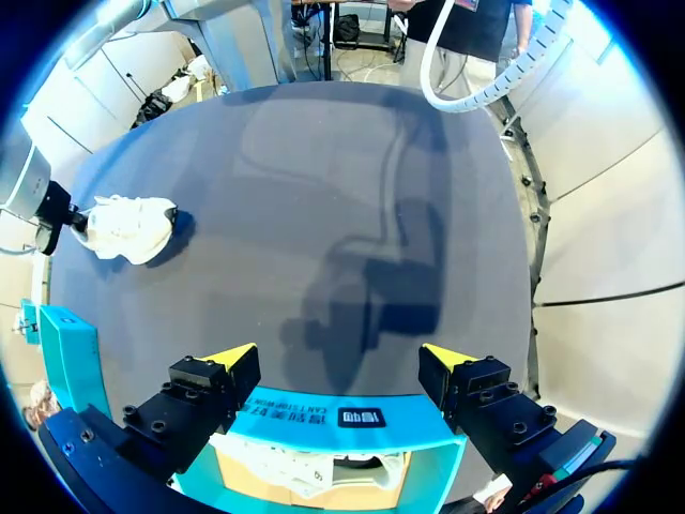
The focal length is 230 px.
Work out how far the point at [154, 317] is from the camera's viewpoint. Depth: 31.6 centimeters.
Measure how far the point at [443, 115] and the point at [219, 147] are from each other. About 49.7 centimeters.
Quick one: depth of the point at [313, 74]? 108.8 centimeters or so.
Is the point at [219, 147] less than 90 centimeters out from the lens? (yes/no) yes
